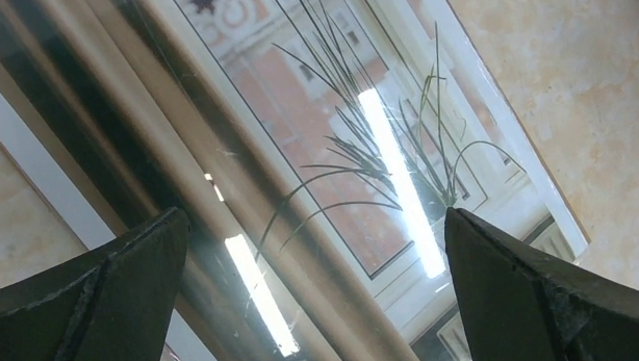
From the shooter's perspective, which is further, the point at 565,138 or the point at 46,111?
the point at 565,138

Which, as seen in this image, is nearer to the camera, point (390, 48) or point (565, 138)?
point (390, 48)

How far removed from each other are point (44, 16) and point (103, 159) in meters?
0.091

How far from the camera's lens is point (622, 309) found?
0.065 meters

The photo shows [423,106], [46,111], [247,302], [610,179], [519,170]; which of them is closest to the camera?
[46,111]

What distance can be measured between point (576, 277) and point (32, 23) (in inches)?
11.64

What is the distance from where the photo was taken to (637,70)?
1.286ft

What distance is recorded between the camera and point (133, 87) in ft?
0.895

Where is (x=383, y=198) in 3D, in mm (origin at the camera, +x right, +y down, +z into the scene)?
(46, 12, 326)

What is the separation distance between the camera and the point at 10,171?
0.259 m

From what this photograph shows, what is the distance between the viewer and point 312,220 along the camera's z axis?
0.313 m

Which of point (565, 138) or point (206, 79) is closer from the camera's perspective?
point (206, 79)

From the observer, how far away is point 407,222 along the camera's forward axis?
13.11 inches

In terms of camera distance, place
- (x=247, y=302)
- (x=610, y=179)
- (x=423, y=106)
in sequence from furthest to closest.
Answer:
(x=610, y=179)
(x=423, y=106)
(x=247, y=302)

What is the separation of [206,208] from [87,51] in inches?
4.72

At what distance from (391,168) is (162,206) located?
159mm

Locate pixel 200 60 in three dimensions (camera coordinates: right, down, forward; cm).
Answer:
(-7.6, -7.7, 28.3)

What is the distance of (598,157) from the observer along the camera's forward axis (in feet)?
1.265

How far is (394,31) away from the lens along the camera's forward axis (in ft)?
1.050

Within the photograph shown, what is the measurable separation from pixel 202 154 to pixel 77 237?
9.0 centimetres

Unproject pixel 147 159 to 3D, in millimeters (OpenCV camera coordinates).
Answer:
(-108, -13, 279)

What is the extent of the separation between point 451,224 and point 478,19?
26.2 centimetres

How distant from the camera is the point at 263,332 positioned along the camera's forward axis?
30.9 cm
